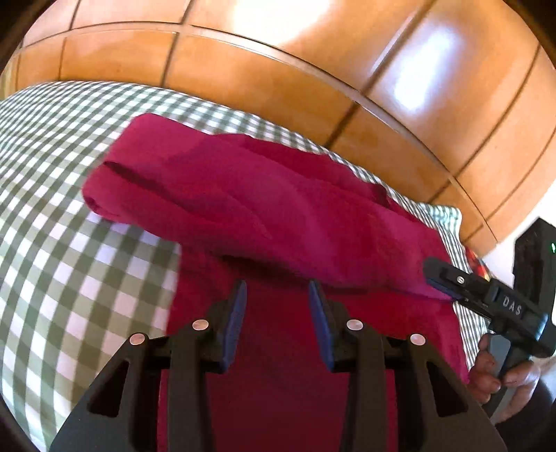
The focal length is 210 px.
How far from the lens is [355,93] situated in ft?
1.049

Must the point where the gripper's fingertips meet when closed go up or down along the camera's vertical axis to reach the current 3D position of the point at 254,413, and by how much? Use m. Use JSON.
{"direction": "down", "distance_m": 0.076}

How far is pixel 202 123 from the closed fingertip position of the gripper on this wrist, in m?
0.255

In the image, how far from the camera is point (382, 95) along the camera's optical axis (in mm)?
314

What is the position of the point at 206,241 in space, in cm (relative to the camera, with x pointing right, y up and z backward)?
(-5.0, -0.5, -14.0)

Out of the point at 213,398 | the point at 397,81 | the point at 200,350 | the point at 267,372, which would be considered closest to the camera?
the point at 200,350

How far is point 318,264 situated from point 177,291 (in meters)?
0.111

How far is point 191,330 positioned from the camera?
0.070 meters

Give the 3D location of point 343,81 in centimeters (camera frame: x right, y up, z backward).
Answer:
(11.9, 28.1, -30.5)

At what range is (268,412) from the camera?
10.0 centimetres

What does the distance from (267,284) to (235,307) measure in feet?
0.238

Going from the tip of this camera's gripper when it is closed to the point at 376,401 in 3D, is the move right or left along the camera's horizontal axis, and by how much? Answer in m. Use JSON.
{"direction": "right", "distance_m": 0.027}

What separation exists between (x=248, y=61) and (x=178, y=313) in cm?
39.1

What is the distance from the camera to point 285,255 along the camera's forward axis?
16.0cm

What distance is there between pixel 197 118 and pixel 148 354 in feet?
0.986

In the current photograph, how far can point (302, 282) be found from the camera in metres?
0.177

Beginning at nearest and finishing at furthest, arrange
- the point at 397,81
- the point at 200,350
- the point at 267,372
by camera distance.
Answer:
the point at 200,350 → the point at 267,372 → the point at 397,81

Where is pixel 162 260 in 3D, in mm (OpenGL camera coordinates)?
(-86, -19, -140)

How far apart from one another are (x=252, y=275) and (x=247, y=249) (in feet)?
0.076

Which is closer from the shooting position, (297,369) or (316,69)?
(297,369)

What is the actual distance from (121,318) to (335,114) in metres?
0.441

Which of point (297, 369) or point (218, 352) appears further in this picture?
point (297, 369)

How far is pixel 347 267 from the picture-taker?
0.182 meters

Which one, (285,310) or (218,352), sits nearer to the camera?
(218,352)

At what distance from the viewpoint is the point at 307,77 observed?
30.4 cm

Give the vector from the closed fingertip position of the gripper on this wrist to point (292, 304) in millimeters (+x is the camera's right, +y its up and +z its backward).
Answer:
(10, -20, -29)

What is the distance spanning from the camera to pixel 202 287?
0.457 feet
